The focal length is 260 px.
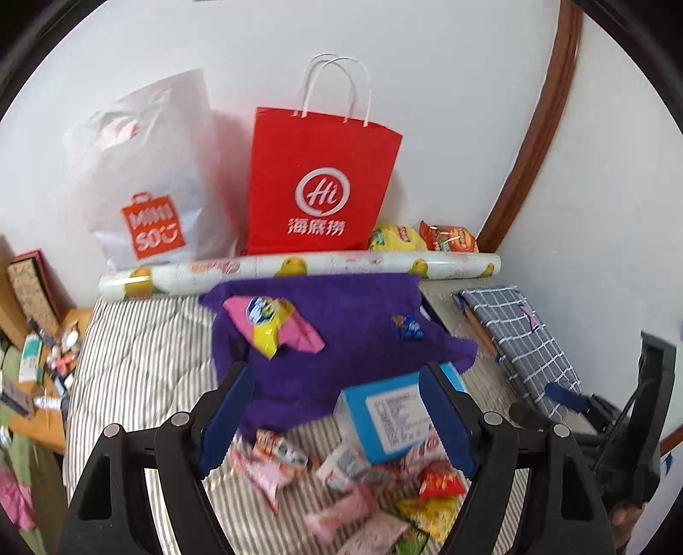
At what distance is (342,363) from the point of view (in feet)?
1.14

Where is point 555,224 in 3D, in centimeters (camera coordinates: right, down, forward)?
(59.1, -19.5, 50.5)

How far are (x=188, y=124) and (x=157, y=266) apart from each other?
213 mm

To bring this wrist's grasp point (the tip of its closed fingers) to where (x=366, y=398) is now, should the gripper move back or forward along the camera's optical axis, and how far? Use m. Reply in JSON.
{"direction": "forward", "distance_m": 0.126}

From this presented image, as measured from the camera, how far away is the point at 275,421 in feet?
0.83

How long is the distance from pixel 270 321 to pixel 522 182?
29.51 inches

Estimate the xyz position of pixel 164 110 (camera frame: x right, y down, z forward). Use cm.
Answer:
(-19.1, -20.5, 18.7)

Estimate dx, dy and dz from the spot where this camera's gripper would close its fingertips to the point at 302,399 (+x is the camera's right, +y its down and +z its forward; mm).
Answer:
(-37, 76, 135)

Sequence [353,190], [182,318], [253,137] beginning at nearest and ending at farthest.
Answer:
[253,137] < [182,318] < [353,190]

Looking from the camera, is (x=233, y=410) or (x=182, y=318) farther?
(x=182, y=318)

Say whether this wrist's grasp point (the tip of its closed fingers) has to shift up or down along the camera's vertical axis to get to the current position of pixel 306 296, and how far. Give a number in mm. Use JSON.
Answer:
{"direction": "up", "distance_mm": 35}

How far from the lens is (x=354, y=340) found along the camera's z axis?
0.38 m

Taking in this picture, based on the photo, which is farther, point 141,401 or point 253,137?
point 253,137

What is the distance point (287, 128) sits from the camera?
0.29m

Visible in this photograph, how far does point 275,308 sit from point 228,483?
0.21m

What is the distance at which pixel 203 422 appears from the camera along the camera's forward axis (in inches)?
2.67

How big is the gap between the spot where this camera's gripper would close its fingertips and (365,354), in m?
0.24

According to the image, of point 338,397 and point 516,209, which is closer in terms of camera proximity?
point 338,397

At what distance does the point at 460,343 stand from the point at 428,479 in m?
0.22

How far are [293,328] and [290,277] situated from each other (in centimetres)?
11.1

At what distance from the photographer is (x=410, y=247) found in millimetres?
551

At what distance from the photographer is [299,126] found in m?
0.30

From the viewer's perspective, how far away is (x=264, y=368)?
1.037 ft

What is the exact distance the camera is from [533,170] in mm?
521

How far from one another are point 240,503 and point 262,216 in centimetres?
38.9

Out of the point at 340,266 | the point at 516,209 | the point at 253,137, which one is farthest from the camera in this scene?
the point at 516,209

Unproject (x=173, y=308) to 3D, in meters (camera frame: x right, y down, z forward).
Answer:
(-0.252, 0.018, 0.351)
